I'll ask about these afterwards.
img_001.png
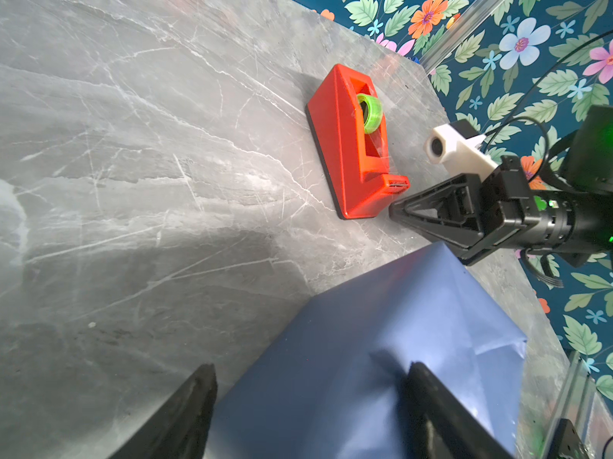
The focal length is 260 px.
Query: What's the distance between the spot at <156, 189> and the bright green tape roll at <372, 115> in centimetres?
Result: 21.9 centimetres
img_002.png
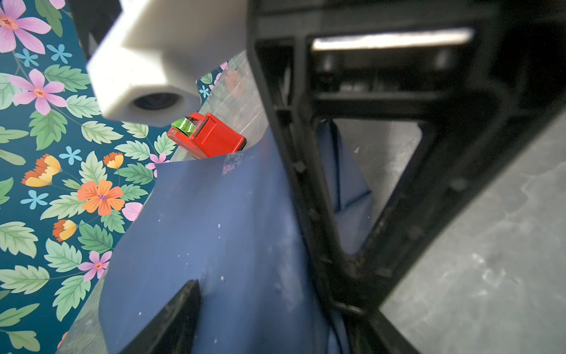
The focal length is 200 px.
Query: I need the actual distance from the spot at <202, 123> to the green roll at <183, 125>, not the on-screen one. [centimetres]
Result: 7.3 centimetres
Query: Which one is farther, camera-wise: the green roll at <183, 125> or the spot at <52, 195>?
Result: the spot at <52, 195>
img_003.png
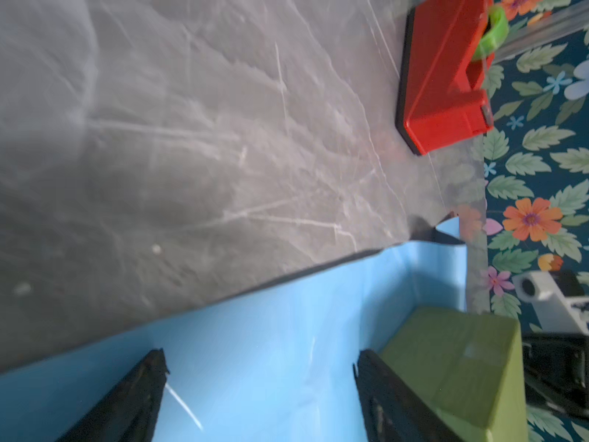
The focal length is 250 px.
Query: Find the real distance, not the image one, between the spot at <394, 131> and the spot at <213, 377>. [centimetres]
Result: 23.4 centimetres
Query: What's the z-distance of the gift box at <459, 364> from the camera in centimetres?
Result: 17.2 centimetres
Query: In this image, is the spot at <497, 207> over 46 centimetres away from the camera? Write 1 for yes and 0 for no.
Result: 1
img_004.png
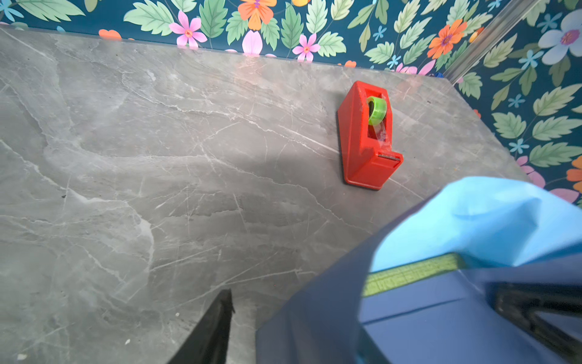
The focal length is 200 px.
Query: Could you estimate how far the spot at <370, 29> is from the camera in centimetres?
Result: 46.0 centimetres
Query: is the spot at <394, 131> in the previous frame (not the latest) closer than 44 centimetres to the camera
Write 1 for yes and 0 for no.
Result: 1
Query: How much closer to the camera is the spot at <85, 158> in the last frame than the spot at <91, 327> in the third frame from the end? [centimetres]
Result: 8.5 centimetres
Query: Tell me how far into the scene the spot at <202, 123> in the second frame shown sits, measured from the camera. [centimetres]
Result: 26.6 centimetres
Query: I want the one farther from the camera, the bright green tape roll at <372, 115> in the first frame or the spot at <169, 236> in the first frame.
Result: the bright green tape roll at <372, 115> in the first frame
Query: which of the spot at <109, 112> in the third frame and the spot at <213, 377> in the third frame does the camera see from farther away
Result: the spot at <213, 377> in the third frame
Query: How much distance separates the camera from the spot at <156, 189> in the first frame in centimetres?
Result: 20.1 centimetres
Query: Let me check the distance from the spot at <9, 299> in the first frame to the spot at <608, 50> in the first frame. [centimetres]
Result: 85.1 centimetres
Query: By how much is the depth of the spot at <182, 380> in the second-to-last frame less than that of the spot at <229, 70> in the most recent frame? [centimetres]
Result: 28.1 centimetres
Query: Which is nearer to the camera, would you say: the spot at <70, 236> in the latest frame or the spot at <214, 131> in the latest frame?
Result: the spot at <70, 236> in the latest frame
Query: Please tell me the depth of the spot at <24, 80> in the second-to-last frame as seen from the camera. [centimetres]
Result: 6.4 centimetres
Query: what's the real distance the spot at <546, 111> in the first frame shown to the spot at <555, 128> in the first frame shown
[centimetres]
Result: 3.9 centimetres
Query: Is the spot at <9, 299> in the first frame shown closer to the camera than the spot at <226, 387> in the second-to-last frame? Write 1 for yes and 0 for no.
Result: 0
